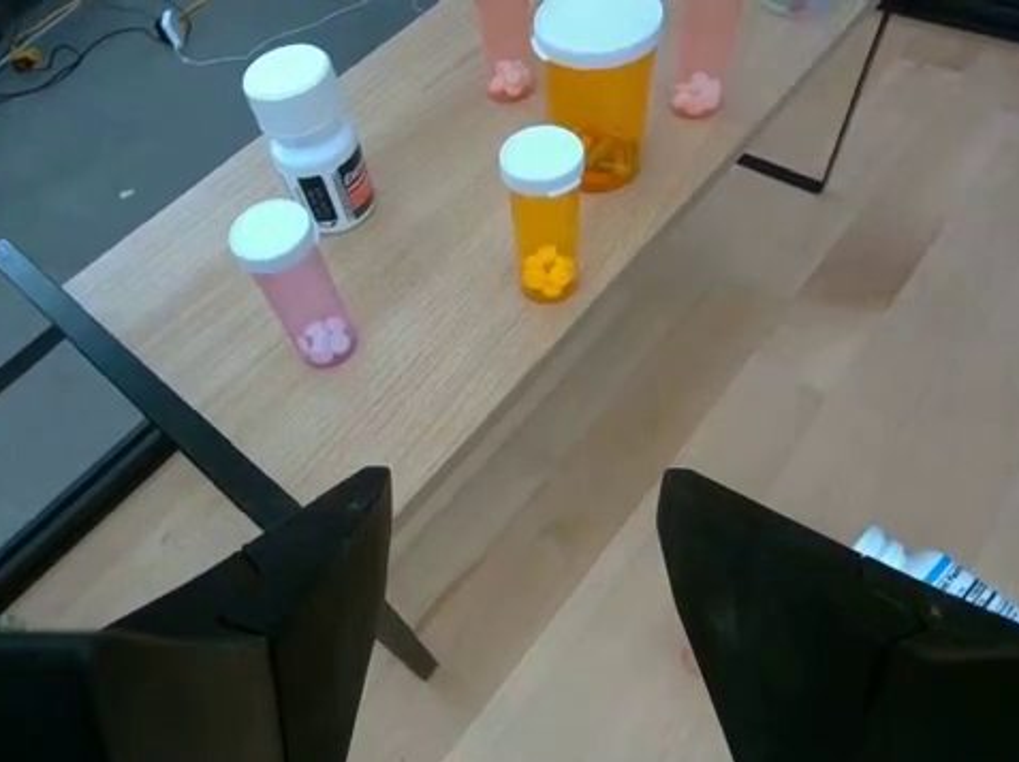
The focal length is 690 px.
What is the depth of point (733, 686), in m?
0.08
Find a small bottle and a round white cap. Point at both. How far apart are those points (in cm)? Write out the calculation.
Small bottle: at (293, 94), depth: about 24.4 cm
Round white cap: at (274, 235), depth: about 22.1 cm
Difference across the image: about 5.5 cm
Depth difference = 24.4 - 22.1 = 2.3 cm
Distance = sqrt(difference across the image^2 + depth difference^2) = sqrt(5.5^2 + 2.3^2) = 6.0 cm
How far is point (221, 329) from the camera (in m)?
0.28
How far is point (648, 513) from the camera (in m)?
0.36
